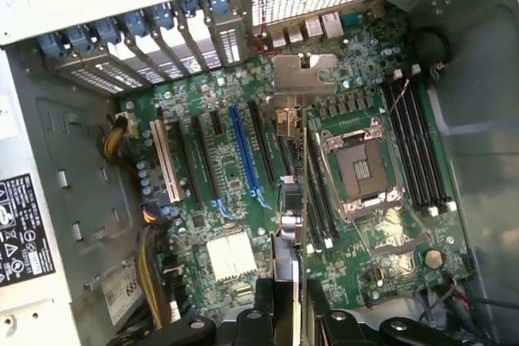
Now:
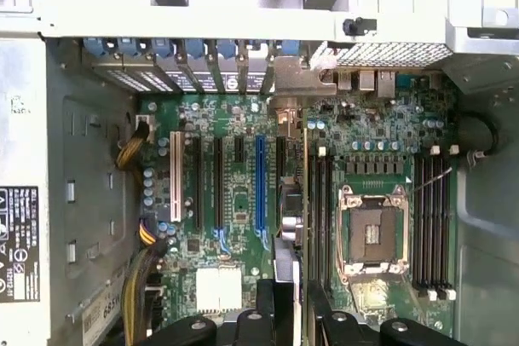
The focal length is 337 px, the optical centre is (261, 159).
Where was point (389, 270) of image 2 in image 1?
[387, 199]
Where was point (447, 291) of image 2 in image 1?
[448, 204]
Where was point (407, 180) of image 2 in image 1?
[381, 110]
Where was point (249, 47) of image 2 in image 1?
[186, 15]
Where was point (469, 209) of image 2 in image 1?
[447, 121]
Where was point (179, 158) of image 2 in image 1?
[164, 143]
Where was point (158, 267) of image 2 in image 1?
[171, 247]
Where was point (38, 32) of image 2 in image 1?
out of view
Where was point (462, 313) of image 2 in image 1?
[469, 223]
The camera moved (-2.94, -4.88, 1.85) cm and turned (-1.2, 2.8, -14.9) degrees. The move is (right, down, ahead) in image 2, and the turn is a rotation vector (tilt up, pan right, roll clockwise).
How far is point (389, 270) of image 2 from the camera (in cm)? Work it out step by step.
Match in image 1: (387, 199)
Lens distortion: small
Corrected for the turn = (387, 199) rotated by (1.2, -2.8, 14.9) degrees = (355, 220)
Shift in y = 220 − 270 = -50 px
Pixels from centre = 220 − 159 = 61 px
Depth = (focal length × move down − pixels from centre × move ahead) / shift = (337 × (-4.88) − 61 × 1.85) / (-50) = (-1644.56 − 112.85) / (-50) = -1757.41 / (-50) = 35.1 cm
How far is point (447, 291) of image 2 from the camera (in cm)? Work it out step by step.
Match in image 1: (448, 204)
Lens distortion: small
Corrected for the turn = (448, 204) rotated by (1.2, -2.8, 14.9) degrees = (410, 239)
Shift in y = 239 − 291 = -52 px
Pixels from centre = 239 − 159 = 80 px
Depth = (focal length × move down − pixels from centre × move ahead) / shift = (337 × (-4.88) − 80 × 1.85) / (-52) = (-1644.56 − 148) / (-52) = -1792.56 / (-52) = 34.5 cm
